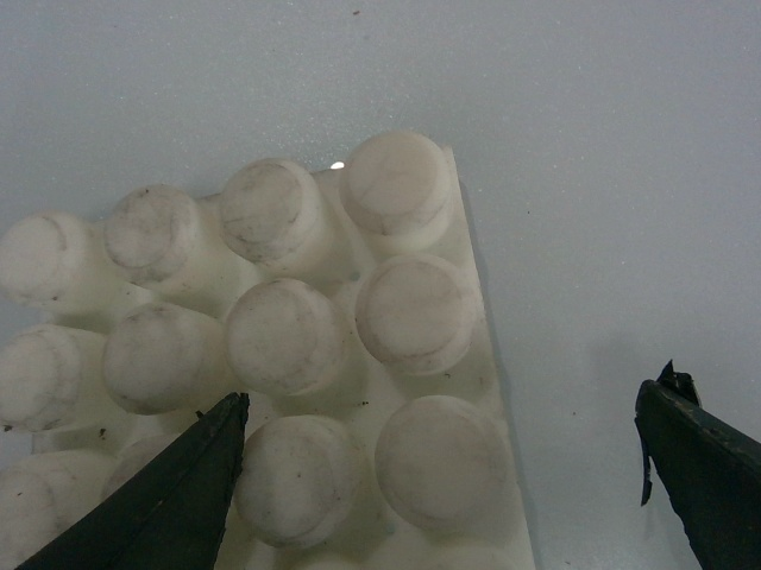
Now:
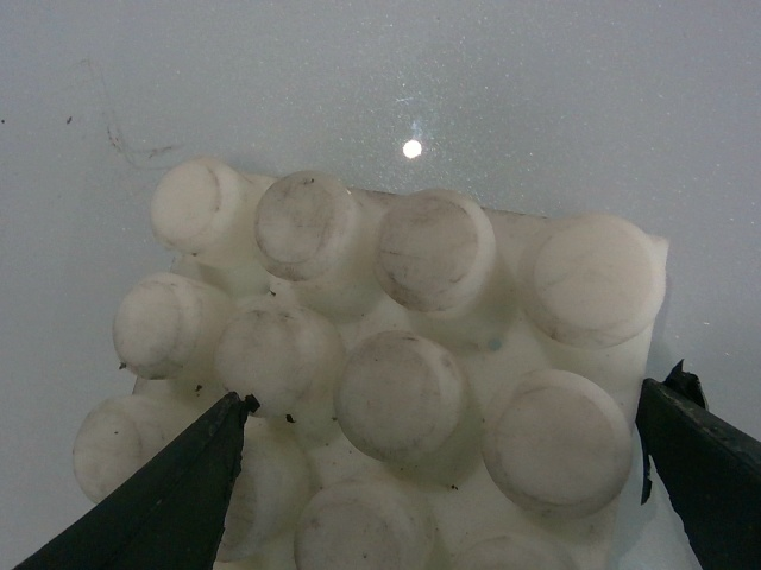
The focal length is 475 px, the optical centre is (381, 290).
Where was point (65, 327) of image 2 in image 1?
out of view
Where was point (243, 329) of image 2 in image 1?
moved
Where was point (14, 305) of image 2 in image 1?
out of view
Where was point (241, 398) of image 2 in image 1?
on the gripper
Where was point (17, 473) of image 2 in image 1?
out of view
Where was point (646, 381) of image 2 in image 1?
on the gripper
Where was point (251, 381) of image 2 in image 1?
moved
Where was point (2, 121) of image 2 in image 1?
out of view
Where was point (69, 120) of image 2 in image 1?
out of view
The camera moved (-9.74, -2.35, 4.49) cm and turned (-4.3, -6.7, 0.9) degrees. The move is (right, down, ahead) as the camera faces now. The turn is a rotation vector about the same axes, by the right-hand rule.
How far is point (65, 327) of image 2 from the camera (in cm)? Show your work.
Match in image 1: out of view, so can't triangulate
Estimated depth ~ 15.1 cm
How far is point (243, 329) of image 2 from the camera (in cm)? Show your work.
Match in image 1: it moved, so can't triangulate
Estimated depth ~ 10.5 cm
